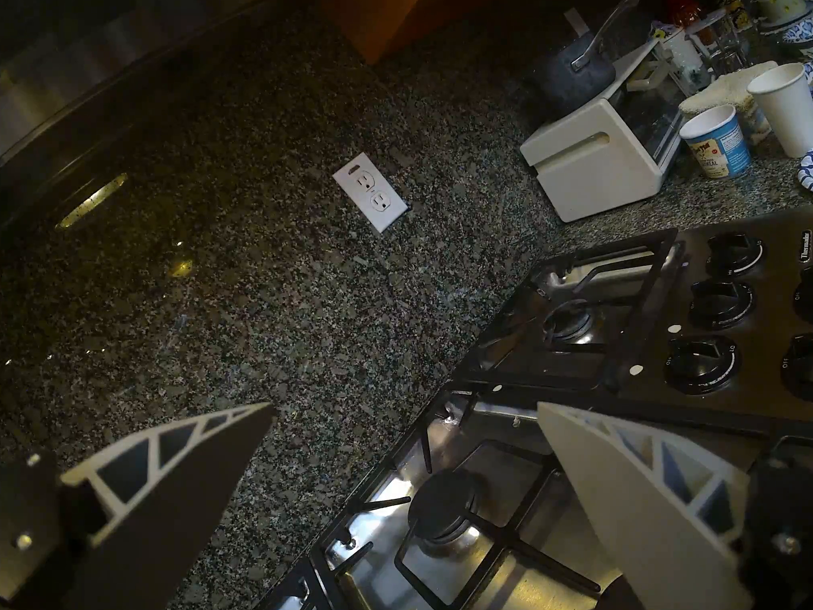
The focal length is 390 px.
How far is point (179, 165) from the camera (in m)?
0.48
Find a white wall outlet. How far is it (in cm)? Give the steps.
Location: (359, 176)
Opposite edges: (347, 163), (393, 220)
Apparent size = sqrt((393 - 347)^2 + (220 - 163)^2) = 73 px
True size ≈ 11.1 cm
Distance = focal length * true size / apparent size = 390 * 11.1 / 73 = 59.3 cm
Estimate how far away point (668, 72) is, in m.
0.67
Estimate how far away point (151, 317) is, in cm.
45.2
